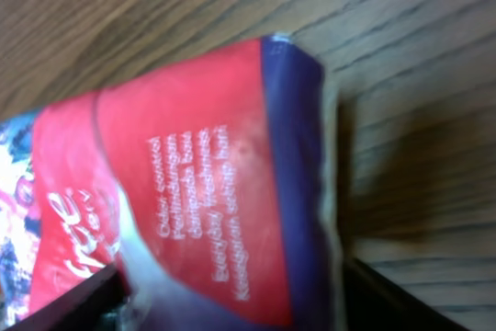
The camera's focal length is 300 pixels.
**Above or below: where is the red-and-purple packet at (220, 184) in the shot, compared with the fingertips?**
Above.

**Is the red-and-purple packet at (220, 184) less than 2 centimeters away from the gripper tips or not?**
Nope.

